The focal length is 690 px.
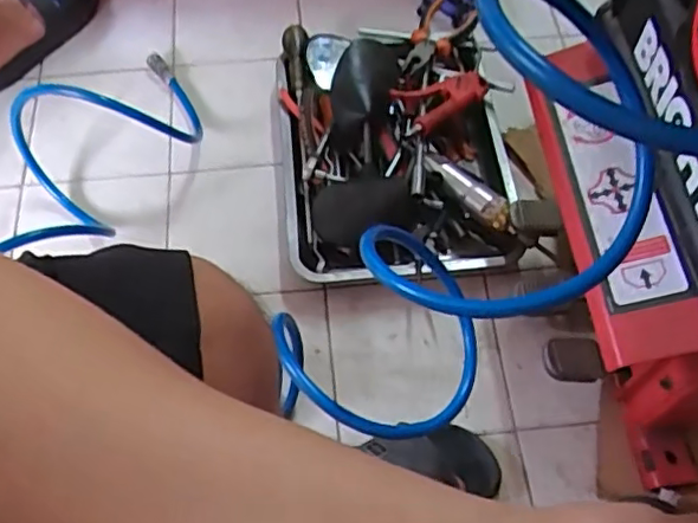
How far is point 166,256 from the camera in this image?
1.009 ft

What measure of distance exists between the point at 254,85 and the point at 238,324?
77.5 centimetres

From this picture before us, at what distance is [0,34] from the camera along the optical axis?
3.432 feet

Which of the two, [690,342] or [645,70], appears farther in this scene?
[645,70]

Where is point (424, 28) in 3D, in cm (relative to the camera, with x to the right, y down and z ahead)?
(10.4, -32.2, 95.8)

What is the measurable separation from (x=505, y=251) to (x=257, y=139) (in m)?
0.39

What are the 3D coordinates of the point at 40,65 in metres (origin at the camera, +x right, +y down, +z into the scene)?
(-0.488, -0.310, 1.096)

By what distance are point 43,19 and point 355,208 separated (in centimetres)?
61.4

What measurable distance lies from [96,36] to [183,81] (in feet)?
0.57

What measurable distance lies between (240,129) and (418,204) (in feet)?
1.03

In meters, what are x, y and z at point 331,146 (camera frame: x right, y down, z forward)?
(-0.023, -0.156, 0.934)

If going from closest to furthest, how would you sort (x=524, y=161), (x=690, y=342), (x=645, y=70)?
(x=690, y=342) < (x=645, y=70) < (x=524, y=161)

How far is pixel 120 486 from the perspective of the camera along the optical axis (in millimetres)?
180

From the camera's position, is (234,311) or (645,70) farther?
(645,70)

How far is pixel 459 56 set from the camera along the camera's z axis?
1006 mm

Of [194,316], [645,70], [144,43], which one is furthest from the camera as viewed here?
[144,43]

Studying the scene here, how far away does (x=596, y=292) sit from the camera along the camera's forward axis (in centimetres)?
59.0

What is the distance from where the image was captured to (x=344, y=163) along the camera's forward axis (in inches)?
37.56

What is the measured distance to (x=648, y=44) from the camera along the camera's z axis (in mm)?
597

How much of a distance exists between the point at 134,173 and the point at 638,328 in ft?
2.30

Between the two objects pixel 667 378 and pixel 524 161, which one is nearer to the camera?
pixel 667 378

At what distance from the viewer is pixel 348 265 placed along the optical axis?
85.6cm

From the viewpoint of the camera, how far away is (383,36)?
3.227ft
